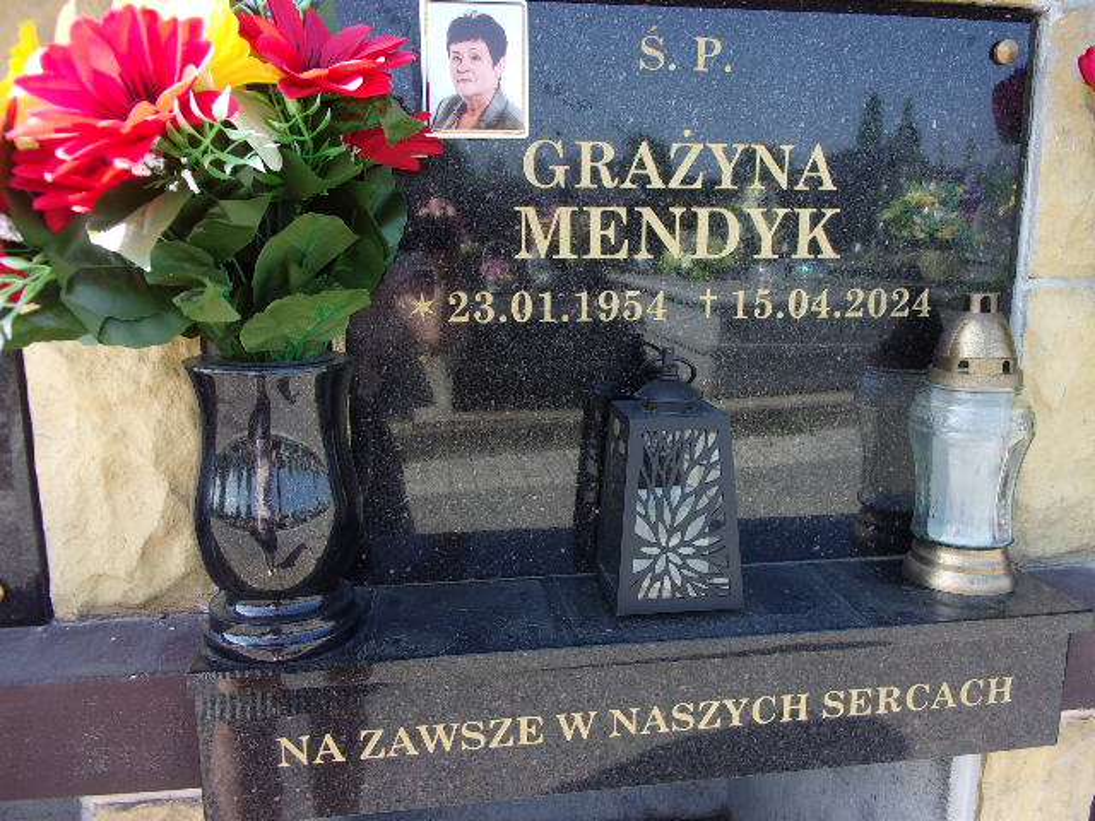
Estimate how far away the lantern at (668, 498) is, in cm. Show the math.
Endpoints: (663, 348), (682, 613)
Real size ≈ 18.5 cm
Size in the image = sqrt((682 - 663)^2 + (613 - 348)^2) = 266 px
Focal length ≈ 890 px
Depth = focal length * real size / size in the image = 890 * 18.5 / 266 = 61.9 cm
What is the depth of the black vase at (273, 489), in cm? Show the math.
Endpoints: (269, 365), (285, 661)
Real size ≈ 18.6 cm
Size in the image = sqrt((285 - 269)^2 + (661 - 365)^2) = 296 px
Depth = focal length * real size / size in the image = 890 * 18.6 / 296 = 55.9 cm
